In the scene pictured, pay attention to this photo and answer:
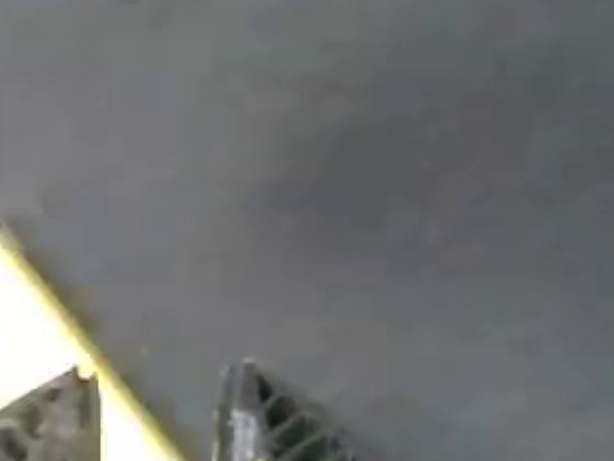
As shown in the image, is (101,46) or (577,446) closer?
(101,46)

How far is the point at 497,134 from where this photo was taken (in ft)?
0.523

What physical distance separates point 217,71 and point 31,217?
0.123 ft

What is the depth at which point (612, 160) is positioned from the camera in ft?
0.532

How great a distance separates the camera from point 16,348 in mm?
158

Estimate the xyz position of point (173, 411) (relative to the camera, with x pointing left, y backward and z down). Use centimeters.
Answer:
(2.2, -16.6, 3.1)

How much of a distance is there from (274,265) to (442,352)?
0.032m

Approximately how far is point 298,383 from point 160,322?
0.083 feet

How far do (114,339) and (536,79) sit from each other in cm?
7.7

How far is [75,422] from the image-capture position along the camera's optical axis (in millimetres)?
115

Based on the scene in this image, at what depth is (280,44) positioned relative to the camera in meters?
0.152

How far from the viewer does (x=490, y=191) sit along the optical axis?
16.1 centimetres

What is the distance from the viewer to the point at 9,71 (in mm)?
149

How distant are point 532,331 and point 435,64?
0.047 meters

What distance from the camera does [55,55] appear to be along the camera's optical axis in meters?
0.149

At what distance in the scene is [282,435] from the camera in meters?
0.115

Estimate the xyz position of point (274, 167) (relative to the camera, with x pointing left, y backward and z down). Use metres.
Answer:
(0.005, -0.157, -0.010)

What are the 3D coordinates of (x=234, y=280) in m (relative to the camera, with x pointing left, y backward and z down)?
(0.012, -0.161, 0.008)
